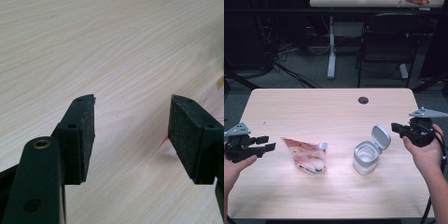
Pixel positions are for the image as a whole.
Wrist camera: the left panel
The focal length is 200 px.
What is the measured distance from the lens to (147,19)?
40.9cm

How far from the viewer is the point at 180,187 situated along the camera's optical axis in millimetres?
223

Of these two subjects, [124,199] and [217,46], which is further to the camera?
[217,46]

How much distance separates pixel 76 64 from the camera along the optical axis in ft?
1.017

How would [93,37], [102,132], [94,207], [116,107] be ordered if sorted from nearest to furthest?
[94,207], [102,132], [116,107], [93,37]

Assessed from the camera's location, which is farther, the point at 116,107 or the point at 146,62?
the point at 146,62

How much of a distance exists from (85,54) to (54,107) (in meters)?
0.111

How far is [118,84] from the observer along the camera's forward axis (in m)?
0.298

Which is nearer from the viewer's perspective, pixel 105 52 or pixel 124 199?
pixel 124 199

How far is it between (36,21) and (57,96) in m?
0.172

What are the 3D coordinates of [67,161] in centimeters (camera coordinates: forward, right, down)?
(8.2, -1.8, 2.0)

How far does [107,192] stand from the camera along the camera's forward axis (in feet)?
0.694

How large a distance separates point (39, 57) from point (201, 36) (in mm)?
310

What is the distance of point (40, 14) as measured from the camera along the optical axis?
37.2cm

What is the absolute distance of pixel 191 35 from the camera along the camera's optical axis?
0.398 meters

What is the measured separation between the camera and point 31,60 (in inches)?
11.98

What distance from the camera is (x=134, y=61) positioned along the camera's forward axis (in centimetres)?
33.1

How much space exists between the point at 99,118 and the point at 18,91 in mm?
113

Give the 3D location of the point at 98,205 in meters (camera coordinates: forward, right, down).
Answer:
(0.203, -0.013, 0.094)

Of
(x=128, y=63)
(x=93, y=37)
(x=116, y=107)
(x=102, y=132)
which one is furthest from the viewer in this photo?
(x=93, y=37)

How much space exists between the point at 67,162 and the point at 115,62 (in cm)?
26.4

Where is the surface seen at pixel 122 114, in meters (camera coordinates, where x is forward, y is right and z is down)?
(0.269, 0.014, 0.003)

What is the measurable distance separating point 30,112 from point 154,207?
0.181 meters
